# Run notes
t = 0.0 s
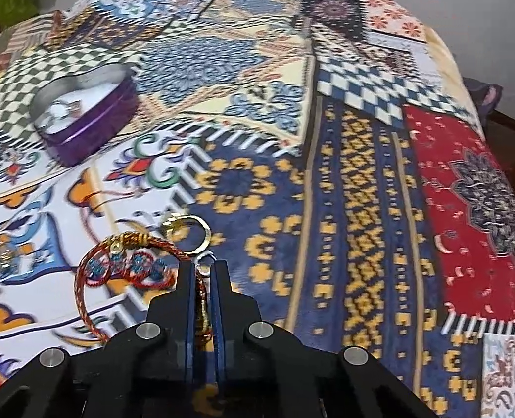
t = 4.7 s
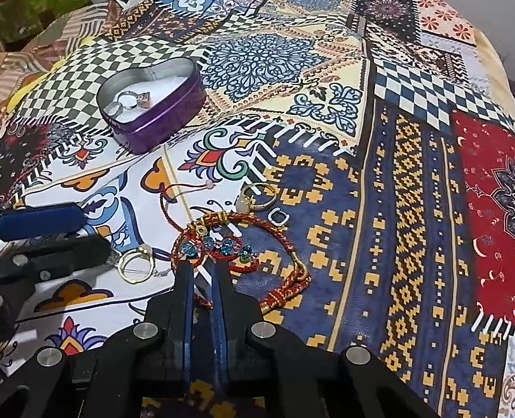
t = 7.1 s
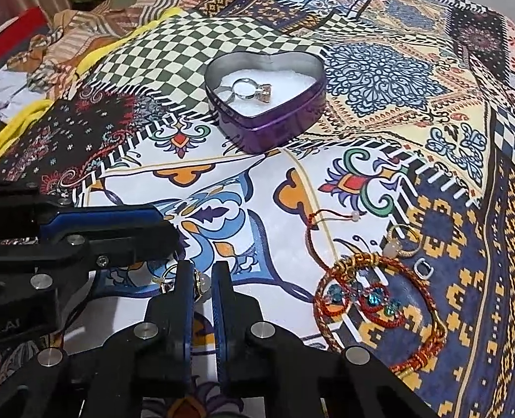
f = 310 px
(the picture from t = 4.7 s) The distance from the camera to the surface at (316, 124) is 20.4 centimeters.
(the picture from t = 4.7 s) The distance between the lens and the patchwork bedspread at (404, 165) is 20.8 centimeters.
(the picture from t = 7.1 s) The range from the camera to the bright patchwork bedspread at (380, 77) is 25.3 centimeters.
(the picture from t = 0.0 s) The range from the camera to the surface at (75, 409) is 5.5 centimeters.
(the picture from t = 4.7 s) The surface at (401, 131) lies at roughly 22.4 centimeters from the camera.
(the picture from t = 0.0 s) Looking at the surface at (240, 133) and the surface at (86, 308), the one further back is the surface at (240, 133).
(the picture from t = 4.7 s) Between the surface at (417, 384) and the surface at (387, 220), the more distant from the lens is the surface at (387, 220).
